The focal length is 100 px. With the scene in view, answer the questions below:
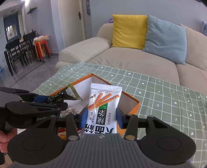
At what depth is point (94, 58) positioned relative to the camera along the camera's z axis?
2.516ft

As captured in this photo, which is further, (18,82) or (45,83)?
(18,82)

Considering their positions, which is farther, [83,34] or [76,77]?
[83,34]

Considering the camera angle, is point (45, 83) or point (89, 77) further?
point (45, 83)

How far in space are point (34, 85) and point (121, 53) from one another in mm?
1350

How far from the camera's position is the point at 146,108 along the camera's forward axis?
0.36m

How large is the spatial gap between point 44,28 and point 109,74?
7.923ft

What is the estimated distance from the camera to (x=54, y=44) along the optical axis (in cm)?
196.8

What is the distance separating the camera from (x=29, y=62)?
2.18 metres

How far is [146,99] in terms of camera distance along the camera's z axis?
0.39 metres

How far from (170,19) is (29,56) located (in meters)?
3.09

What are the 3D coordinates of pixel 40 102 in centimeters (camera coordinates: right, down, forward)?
(-13.6, 3.3, 18.1)

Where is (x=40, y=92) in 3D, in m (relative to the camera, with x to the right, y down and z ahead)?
(-0.354, 0.029, 0.472)

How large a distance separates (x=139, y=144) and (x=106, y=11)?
150.3 cm

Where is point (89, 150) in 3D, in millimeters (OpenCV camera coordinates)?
(-7, 35, 45)

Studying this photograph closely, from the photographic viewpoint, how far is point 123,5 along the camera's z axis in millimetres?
898

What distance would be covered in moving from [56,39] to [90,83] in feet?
6.83

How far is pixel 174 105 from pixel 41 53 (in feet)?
8.51

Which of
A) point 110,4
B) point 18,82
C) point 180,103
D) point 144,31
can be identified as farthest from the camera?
point 18,82

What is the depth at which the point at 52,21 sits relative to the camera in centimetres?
156.0

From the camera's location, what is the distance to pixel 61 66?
2.492ft

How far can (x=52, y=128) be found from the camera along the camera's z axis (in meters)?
0.06

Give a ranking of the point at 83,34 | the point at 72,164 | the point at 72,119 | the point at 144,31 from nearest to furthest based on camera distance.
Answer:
the point at 72,164 < the point at 72,119 < the point at 144,31 < the point at 83,34
